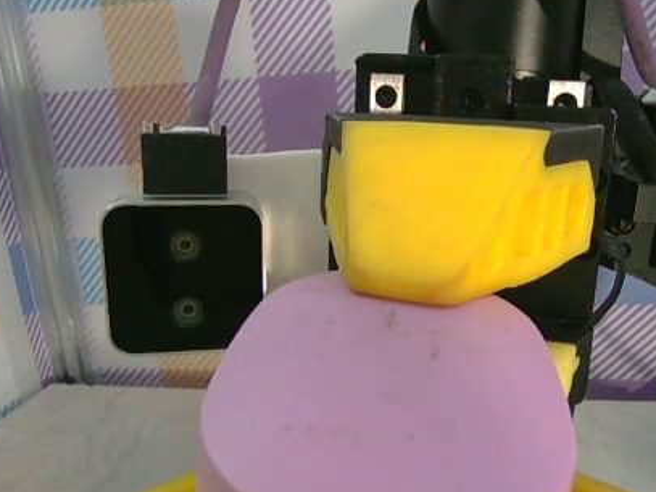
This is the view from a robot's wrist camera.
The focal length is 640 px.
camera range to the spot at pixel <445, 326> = 3.1 inches
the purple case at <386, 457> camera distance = 2.4 inches
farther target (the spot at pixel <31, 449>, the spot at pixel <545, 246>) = the spot at pixel <31, 449>
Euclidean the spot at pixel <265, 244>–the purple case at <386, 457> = 4.6 inches
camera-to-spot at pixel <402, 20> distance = 25.8 inches
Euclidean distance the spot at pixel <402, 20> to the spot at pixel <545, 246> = 23.5 inches
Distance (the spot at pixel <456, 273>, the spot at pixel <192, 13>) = 27.4 inches
